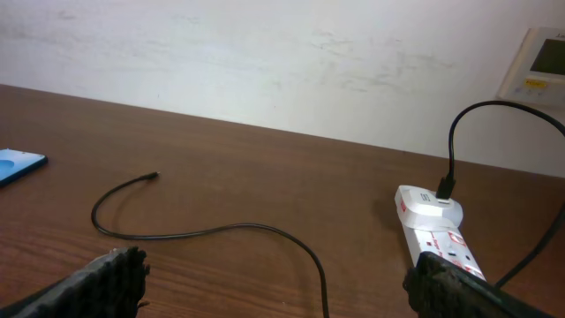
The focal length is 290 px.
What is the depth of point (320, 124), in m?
0.614
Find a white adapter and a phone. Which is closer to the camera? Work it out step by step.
White adapter: at (430, 216), depth ≈ 33.8 cm
Phone: at (20, 162), depth ≈ 40.6 cm
Comparison: 33.8 < 40.6
Closer: white adapter
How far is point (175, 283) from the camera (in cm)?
27.4
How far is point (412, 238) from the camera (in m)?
0.342
